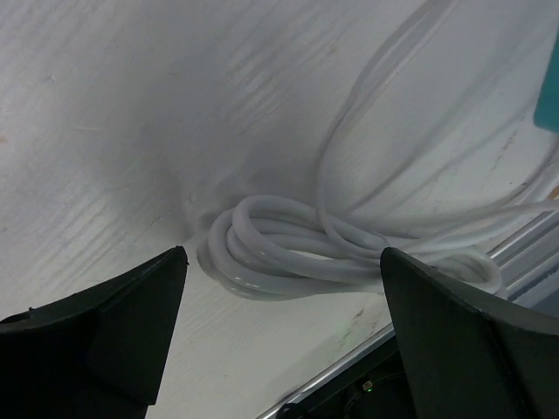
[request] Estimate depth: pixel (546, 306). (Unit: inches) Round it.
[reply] ~11 inches
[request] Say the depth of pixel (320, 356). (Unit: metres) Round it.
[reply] ~0.24 metres
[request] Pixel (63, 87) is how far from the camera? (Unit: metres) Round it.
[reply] ~0.11 metres
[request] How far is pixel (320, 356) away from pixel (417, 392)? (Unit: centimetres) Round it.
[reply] ~14 centimetres
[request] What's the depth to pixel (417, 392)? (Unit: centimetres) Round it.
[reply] ~11 centimetres
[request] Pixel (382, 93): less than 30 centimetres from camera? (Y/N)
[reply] Y
